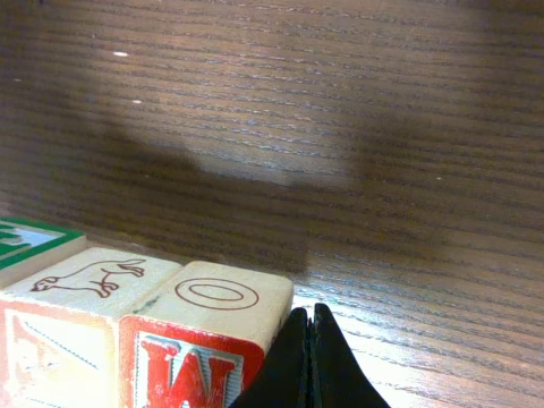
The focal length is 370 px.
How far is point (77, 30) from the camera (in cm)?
13.1
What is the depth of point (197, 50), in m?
0.125
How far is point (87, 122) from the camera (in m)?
0.134
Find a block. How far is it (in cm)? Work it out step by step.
Position in the image: (198, 330)
Opposite edges: (120, 334), (274, 334)
Size in the image = 274 - 120 = 154 px
Actual size: about 3.2 cm
Distance = focal length * actual size / size in the image = 370 * 3.2 / 154 = 7.7 cm
